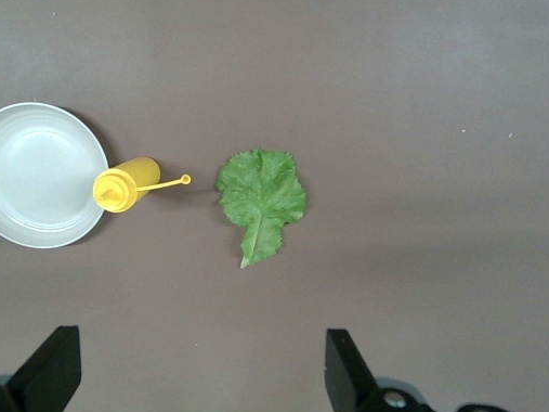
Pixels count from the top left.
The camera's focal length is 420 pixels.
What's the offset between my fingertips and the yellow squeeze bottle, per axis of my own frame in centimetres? Left: 10cm, up: 3cm and forward: 27cm.
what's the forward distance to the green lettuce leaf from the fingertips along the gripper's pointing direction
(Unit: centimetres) 41cm.
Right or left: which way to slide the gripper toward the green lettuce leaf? Right.
